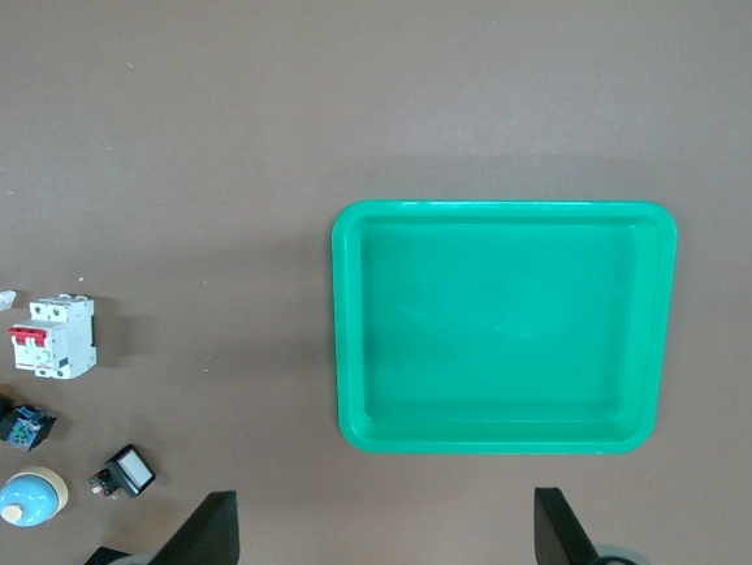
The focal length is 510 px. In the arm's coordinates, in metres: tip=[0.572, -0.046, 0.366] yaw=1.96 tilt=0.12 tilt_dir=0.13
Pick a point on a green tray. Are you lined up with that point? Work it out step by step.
Green tray: pixel (501, 324)
Spot straight below the gripper: (416, 290)
Error right in the image ≈ 0.088 m
Error up in the image ≈ -0.037 m
Image right, in the arm's axes = (cos(yaw), sin(yaw)) = (cos(1.96), sin(1.96)) = (-0.379, 0.925)
Image up, in the arm's axes = (-sin(yaw), cos(yaw)) = (-0.925, -0.379)
Move = error right · image right + error up · image up = 0.088 · (-0.379, 0.925) + (-0.037) · (-0.925, -0.379) = (0.001, 0.095) m
New position = tip + move = (0.572, -0.046) + (0.001, 0.095) = (0.573, 0.049) m
Distance to move = √(0.001² + 0.095²) = 0.095 m
Lined up (within 0.02 m)? 0.095 ≥ 0.02, so no
